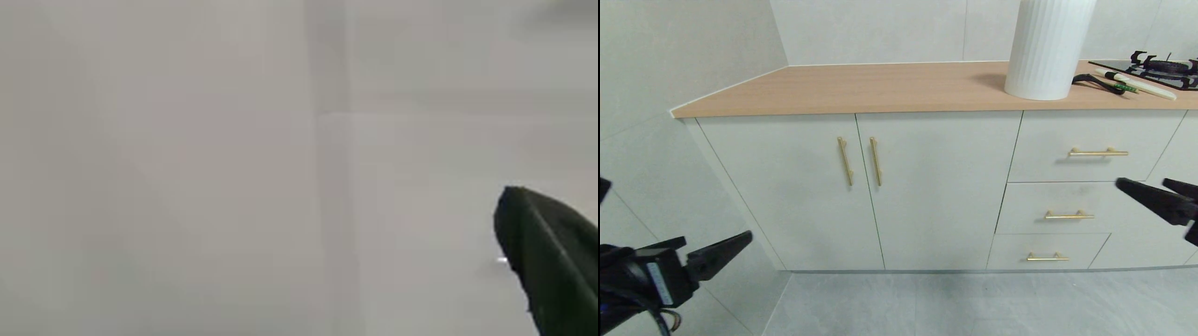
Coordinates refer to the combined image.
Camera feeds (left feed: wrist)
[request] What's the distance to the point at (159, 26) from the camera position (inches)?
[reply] 16.4
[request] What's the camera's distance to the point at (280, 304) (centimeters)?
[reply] 58.6
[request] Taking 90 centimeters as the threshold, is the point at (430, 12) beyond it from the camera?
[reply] no
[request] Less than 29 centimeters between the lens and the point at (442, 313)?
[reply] no
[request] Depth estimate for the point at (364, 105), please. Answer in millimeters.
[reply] 437
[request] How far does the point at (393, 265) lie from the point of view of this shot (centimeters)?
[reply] 53.1
